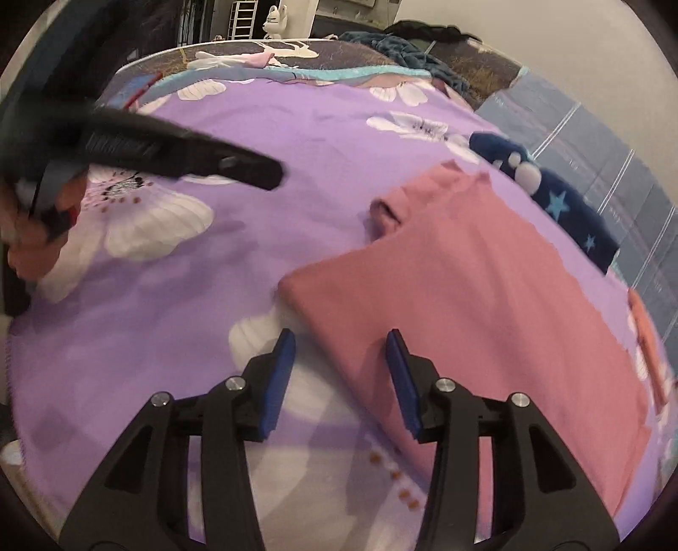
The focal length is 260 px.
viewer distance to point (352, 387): 109 millimeters
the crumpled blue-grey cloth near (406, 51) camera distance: 771 millimeters
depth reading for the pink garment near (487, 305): 145 millimeters
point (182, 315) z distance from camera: 114 millimeters
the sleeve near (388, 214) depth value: 173 millimeters
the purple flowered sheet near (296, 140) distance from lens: 265 millimeters
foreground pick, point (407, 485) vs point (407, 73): point (407, 485)
